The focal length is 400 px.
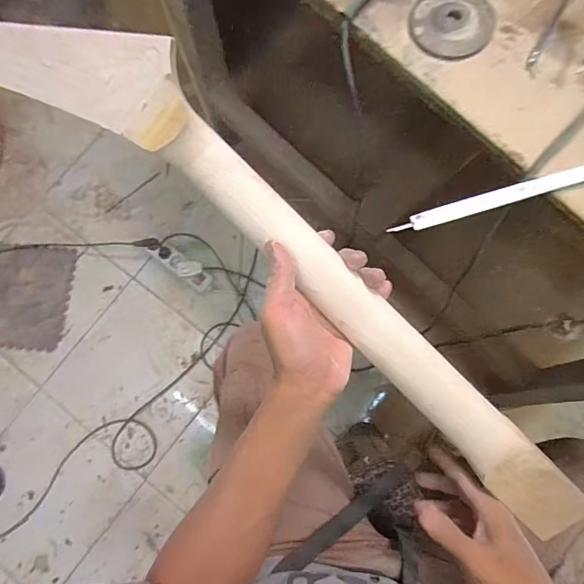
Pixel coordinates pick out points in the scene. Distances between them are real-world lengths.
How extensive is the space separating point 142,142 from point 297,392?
22.8 centimetres

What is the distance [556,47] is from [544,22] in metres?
0.03

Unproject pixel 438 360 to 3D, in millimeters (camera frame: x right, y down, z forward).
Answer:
(133, 67, 360)

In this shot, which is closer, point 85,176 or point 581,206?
point 581,206

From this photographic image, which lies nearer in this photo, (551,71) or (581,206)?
(581,206)

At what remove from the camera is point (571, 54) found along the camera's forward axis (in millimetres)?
462

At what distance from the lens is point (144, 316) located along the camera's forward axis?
3.747 feet

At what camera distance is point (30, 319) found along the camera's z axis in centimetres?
114.7

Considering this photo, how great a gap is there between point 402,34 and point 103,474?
1.10m

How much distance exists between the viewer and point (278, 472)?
31.9cm

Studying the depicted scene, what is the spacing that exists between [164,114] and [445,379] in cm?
31.7

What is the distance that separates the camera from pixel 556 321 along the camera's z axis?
1.610 ft

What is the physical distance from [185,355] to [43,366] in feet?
1.32

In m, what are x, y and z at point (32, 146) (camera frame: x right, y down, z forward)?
(-0.769, -0.406, 1.292)

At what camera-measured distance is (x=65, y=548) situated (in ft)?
3.12

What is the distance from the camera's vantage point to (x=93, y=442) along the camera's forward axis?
40.66 inches

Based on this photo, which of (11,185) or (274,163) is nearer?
(274,163)

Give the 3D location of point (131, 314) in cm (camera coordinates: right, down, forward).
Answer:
(-45.6, 7.9, 115.2)

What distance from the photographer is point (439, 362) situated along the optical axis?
1.181 feet

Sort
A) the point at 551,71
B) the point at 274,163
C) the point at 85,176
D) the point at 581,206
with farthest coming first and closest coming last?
the point at 85,176
the point at 274,163
the point at 551,71
the point at 581,206

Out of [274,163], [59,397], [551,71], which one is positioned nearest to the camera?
[551,71]

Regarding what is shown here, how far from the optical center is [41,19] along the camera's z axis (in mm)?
1459

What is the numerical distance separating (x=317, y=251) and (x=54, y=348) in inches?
41.71
